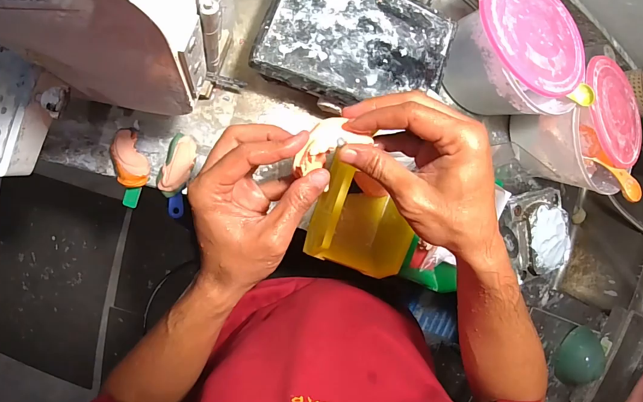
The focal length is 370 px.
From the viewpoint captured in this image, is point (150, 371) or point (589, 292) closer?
point (150, 371)

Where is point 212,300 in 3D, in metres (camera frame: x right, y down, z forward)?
(-0.085, 0.076, 0.273)

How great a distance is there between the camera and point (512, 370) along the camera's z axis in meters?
0.29

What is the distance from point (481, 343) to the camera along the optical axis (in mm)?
301

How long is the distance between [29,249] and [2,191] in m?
0.26

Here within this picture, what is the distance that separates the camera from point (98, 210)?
3.851 feet

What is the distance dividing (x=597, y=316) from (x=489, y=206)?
0.69 meters

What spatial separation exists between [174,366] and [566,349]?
72.5cm

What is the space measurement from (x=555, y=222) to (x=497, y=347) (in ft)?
0.90

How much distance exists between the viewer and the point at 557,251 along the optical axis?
1.549 feet

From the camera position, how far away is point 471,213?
0.770 ft

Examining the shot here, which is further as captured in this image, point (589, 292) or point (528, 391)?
point (589, 292)

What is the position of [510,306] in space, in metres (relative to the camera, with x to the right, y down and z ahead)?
(0.158, 0.078, 0.267)

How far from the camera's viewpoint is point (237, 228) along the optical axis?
0.25 m

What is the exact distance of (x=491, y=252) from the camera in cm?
24.9

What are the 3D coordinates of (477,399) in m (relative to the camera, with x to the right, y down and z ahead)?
(0.181, 0.209, 0.340)

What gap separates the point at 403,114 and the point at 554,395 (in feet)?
2.58

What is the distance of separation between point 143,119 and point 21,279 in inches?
48.66

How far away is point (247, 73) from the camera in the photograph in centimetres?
44.3

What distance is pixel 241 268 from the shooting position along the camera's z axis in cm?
25.9
